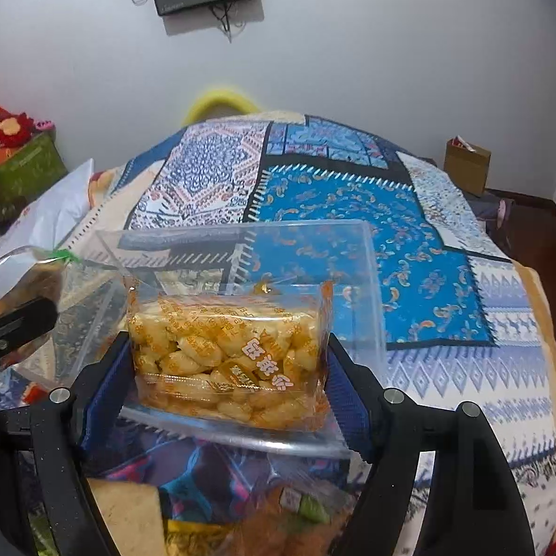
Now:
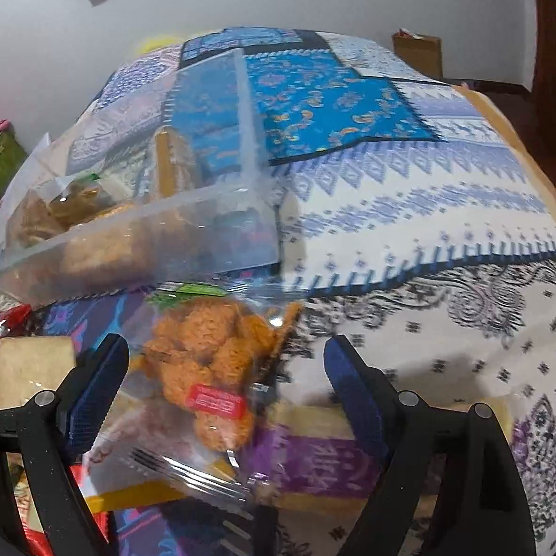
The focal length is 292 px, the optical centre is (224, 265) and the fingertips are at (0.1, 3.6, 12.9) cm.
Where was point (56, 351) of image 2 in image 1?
[144, 499]
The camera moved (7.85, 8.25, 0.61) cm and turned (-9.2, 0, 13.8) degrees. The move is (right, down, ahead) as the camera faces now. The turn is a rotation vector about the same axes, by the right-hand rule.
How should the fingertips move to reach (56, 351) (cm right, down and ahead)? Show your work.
Match in image 1: (144, 499)
Lens distortion: too large to triangulate
Estimated depth: about 14.7 cm
Right of the camera: about -10.0 cm
Down from the camera: about 5.1 cm
From the fingertips = (right, down, depth) - fingertips = (-10.0, 5.1, 14.7) - (0.1, 3.6, 12.9) = (-10.1, 1.5, 1.8) cm
Between the fingers? no
